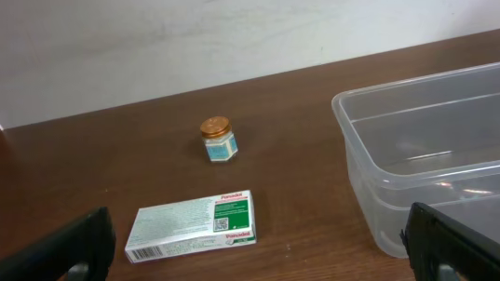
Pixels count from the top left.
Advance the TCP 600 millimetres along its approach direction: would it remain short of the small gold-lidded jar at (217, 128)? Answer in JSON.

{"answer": false}

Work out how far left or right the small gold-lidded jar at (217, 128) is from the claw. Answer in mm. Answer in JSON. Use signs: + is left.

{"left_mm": 58}

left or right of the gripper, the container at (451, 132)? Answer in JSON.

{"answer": "right"}

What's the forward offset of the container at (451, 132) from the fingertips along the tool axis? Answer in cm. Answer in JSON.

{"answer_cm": 21.2}

